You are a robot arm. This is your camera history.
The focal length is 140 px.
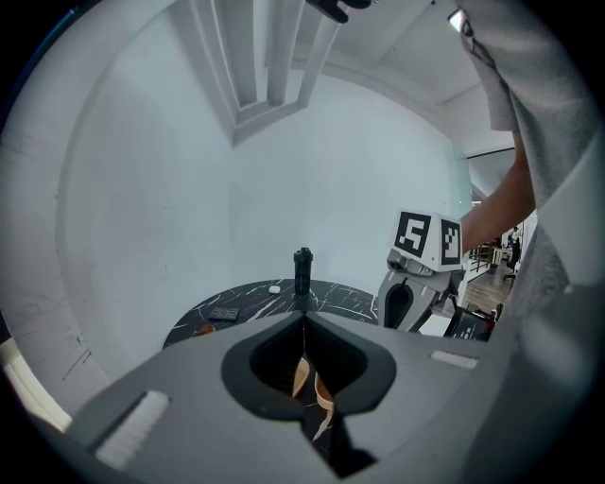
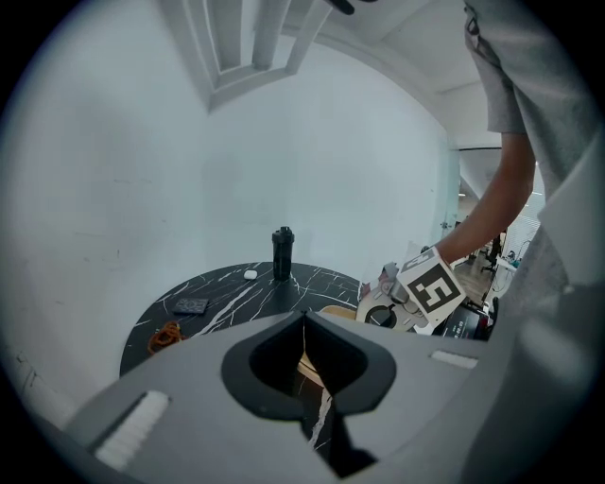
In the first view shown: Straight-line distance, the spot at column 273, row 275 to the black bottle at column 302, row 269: 49 centimeters.
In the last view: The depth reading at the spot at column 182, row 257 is 55 centimeters.
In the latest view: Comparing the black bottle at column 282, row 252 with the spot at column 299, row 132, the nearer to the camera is the black bottle at column 282, row 252.
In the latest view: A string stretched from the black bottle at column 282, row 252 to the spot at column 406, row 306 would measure 44 centimeters.
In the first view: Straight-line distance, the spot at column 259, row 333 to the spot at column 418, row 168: 178 centimeters.
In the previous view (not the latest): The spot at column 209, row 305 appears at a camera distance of 48 centimeters.
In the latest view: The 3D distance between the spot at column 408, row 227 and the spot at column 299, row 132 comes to 134 centimeters.
